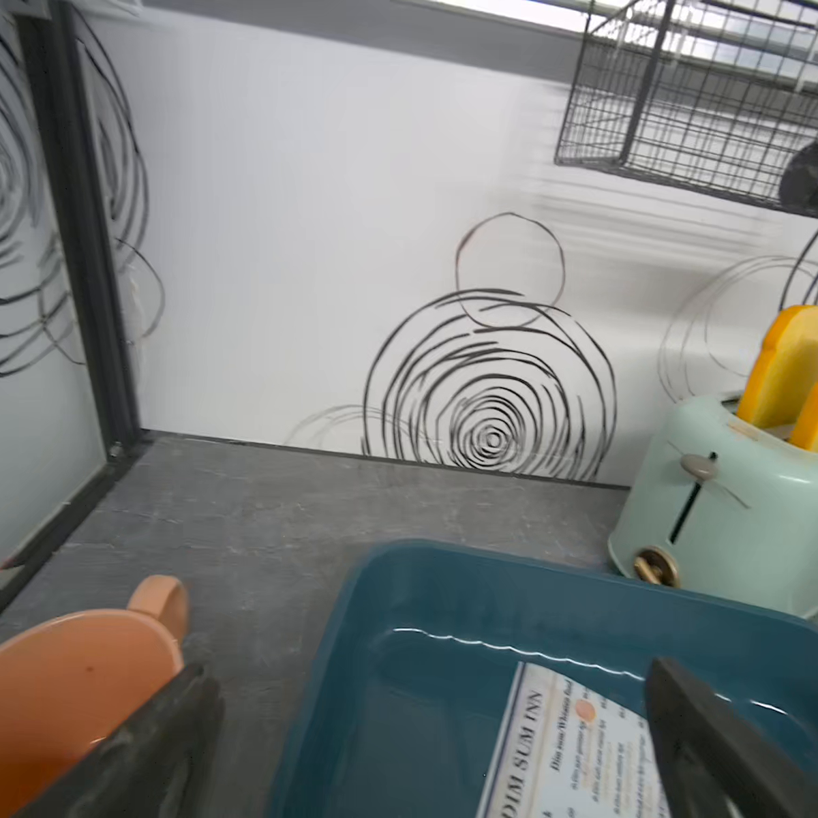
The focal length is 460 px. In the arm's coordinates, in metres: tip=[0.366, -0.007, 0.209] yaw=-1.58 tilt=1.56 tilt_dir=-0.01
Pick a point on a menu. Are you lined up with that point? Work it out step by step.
Menu: pixel (564, 744)
Where the gripper would land if it went straight down: below the picture
Error right in the picture ≈ 0.120 m
Error up in the picture ≈ 0.101 m
Picture right, in the arm's axes = (cos(yaw), sin(yaw)) = (cos(-1.58), sin(-1.58)) = (-0.009, -1.000)
Picture up, in the arm's axes = (-sin(yaw), cos(yaw)) = (1.000, -0.009)
Move = error right · picture right + error up · picture up = 0.120 · (-0.009, -1.000) + 0.101 · (1.000, -0.009) = (0.100, -0.121) m
Target = tip + move = (0.366, -0.007) + (0.100, -0.121) = (0.466, -0.128) m
Distance to move = √(0.100² + (-0.121)²) = 0.157 m
Lined up (within 0.02 m)? 0.157 ≥ 0.02, so no
